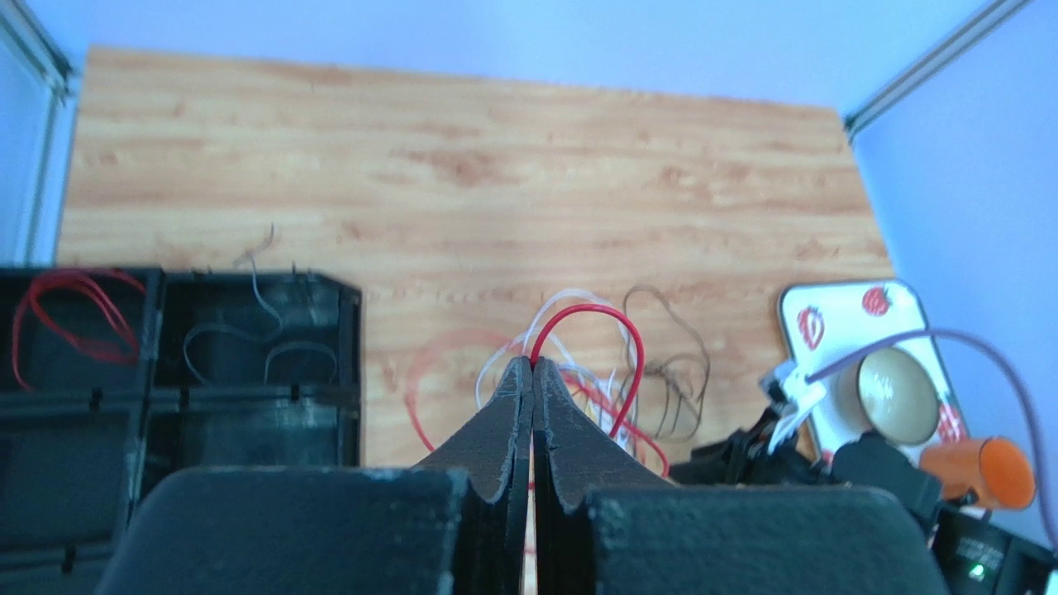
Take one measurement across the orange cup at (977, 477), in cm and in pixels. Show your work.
Real size ≈ 7.9 cm
Edges: (977, 440), (977, 505)
Apparent size = 505 - 440 = 65 px
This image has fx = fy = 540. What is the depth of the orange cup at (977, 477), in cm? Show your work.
Distance = focal length * real size / apparent size = 540 * 7.9 / 65 = 65.6 cm
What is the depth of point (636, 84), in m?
0.81
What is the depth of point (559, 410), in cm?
10.1
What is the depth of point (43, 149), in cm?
60.6
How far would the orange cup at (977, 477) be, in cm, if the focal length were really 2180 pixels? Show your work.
Distance = focal length * real size / apparent size = 2180 * 7.9 / 65 = 265.0 cm
